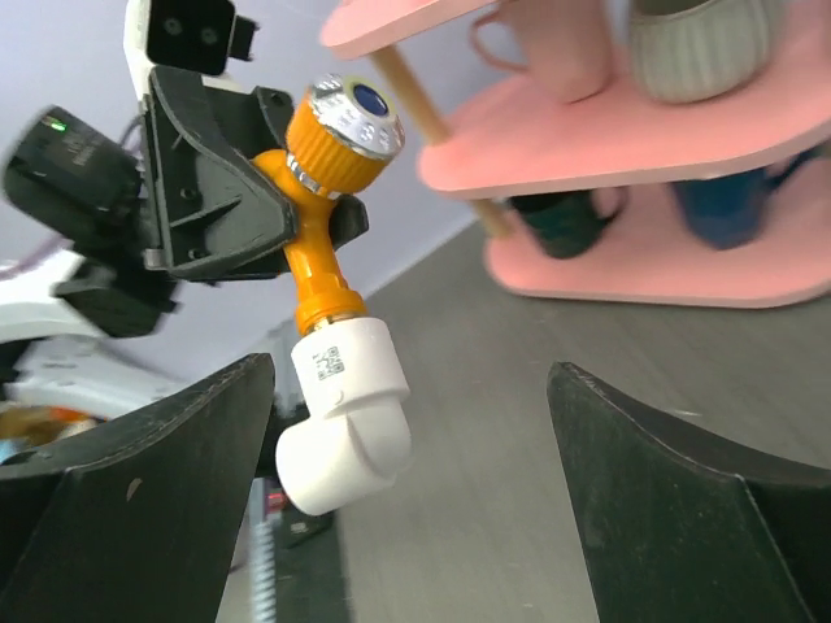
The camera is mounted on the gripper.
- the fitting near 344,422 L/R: left
